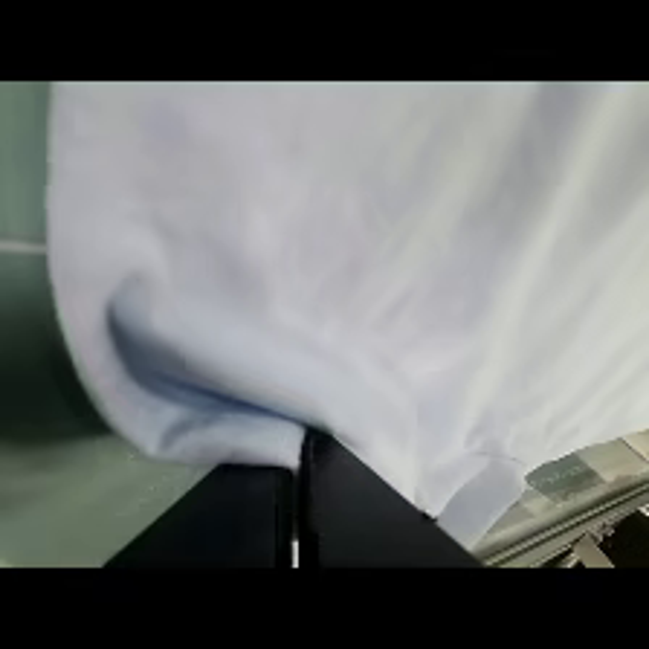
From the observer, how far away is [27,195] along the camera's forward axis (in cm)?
9.7

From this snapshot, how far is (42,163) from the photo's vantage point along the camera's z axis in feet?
0.31

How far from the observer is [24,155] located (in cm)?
9.3

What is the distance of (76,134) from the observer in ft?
0.31
